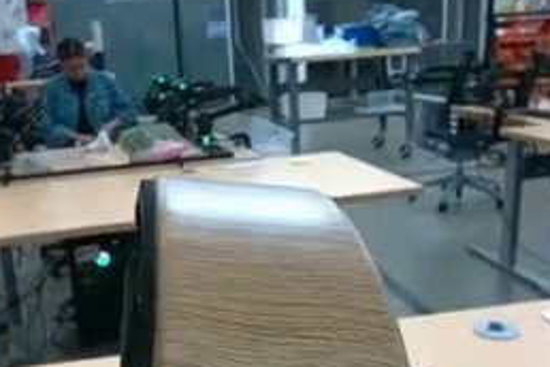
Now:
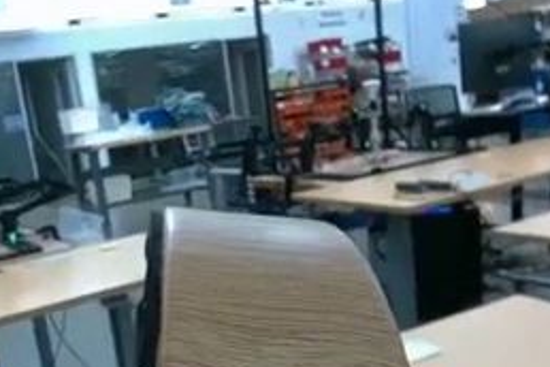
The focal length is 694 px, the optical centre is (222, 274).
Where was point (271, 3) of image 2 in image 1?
out of view
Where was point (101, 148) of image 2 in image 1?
[300, 61]
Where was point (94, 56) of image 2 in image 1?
out of view
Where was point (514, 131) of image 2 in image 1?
out of view
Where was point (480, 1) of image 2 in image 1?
out of view
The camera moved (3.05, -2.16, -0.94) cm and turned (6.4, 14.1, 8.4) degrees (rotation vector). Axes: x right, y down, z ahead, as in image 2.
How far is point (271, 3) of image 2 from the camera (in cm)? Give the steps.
Match in image 1: out of view, so can't triangulate
Estimated depth ≈ 469.4 cm
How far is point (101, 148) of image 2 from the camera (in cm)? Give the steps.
Match in image 1: (300, 61)
Lens distortion: small
Corrected for the turn = (300, 61) rotated by (-6.4, -14.1, -8.4) degrees = (103, 146)
Disparity in x = 103 - 101 = 2 px, too small to triangulate
Estimated depth ≈ 517.7 cm
